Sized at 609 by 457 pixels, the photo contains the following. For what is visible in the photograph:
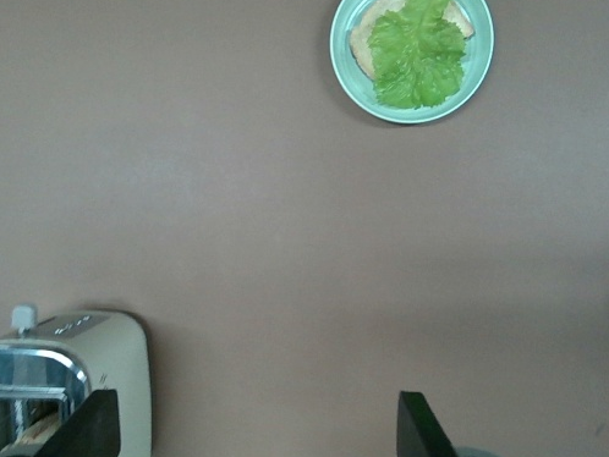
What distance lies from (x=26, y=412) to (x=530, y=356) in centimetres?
61.5

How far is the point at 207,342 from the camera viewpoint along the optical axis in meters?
0.644

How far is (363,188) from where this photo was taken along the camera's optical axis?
0.626 meters

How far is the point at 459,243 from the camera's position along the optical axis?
2.055 feet

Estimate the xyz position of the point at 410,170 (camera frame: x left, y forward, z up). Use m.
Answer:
(-0.137, 0.623, 0.075)

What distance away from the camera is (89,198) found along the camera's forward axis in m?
0.637

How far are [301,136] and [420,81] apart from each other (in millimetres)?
162

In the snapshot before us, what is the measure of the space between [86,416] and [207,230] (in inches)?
20.24

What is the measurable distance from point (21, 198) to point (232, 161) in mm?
301

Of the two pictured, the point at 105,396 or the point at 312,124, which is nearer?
the point at 105,396

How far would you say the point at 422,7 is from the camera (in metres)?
0.577

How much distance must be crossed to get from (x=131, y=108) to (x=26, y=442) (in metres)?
0.417

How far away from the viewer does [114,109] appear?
0.629m

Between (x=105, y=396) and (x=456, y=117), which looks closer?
(x=105, y=396)

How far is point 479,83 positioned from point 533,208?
0.174m

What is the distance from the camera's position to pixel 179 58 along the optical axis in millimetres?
623

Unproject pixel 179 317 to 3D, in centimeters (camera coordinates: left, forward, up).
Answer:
(17.3, 64.3, -12.2)

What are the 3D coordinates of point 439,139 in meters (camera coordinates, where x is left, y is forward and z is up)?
(-0.174, 0.621, 0.114)

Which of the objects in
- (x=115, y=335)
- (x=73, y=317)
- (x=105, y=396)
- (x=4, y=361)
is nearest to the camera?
(x=105, y=396)

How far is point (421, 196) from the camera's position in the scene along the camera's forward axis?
62.5 centimetres

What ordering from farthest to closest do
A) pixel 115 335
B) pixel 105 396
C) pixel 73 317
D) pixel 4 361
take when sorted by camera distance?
pixel 73 317 > pixel 115 335 > pixel 4 361 > pixel 105 396

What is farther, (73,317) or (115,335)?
(73,317)

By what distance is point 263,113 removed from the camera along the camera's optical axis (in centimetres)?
62.4
